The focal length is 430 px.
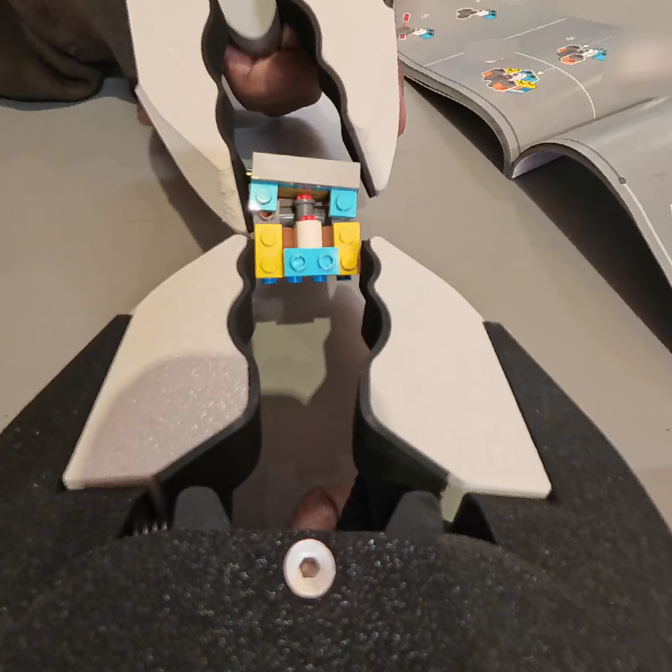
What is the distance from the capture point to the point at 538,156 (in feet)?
0.693

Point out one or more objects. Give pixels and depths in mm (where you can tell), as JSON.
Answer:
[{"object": "open instruction booklet", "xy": [628, 111]}, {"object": "flat grey plate", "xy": [305, 169], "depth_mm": 119}]

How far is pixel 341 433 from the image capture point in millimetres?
169

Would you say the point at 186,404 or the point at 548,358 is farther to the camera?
the point at 548,358

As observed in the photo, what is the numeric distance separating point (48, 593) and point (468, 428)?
6.1 cm

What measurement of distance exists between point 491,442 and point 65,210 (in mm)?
220

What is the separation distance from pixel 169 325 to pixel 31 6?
0.749ft

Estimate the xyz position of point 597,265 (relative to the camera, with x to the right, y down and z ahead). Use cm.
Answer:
(12.0, -3.4, 20.3)

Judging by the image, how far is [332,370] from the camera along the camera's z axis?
178mm

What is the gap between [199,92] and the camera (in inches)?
4.63

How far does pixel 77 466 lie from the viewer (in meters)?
0.066

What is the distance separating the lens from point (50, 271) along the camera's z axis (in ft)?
0.617

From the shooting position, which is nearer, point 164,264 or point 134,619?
point 134,619

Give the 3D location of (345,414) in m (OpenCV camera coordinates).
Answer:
(0.003, 0.028, 0.171)

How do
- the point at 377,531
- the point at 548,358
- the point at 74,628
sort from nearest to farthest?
the point at 74,628 < the point at 377,531 < the point at 548,358

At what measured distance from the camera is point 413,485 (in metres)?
0.074

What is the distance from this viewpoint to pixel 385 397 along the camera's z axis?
0.262 feet

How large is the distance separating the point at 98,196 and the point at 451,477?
0.216m
